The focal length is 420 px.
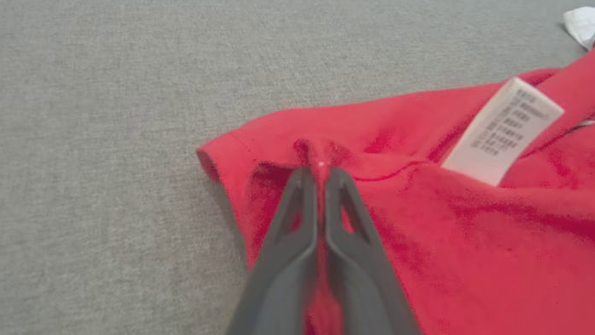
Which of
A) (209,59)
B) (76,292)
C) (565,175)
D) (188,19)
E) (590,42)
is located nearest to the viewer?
(76,292)

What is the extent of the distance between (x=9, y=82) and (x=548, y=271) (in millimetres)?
216

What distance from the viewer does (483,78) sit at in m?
0.220

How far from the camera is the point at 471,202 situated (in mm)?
135

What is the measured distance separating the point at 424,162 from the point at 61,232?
0.377 ft

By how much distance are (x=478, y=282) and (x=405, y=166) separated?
0.136 feet

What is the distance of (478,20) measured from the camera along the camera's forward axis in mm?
273

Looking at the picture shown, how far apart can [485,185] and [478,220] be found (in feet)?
0.038

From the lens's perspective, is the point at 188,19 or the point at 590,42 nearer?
the point at 188,19

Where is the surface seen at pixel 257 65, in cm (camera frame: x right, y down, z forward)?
(-1.9, -5.0, 20.4)

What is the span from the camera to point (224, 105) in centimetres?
18.1

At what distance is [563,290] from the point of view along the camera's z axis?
135 mm

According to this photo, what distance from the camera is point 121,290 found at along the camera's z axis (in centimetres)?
12.7

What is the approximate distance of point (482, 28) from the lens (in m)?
0.265

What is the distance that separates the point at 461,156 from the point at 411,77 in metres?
0.091

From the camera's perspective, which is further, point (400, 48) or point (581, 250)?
point (400, 48)

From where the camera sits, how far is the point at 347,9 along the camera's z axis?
0.259 metres

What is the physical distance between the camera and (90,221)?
13.9 centimetres

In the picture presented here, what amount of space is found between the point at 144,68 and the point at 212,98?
37 millimetres

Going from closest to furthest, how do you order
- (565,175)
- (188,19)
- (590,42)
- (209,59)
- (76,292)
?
1. (76,292)
2. (565,175)
3. (209,59)
4. (188,19)
5. (590,42)

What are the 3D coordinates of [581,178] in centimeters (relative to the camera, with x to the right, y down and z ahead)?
(10.6, 0.5, 15.2)

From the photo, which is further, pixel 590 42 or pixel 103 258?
pixel 590 42

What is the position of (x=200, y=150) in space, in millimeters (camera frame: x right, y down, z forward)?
(-31, -5, 137)
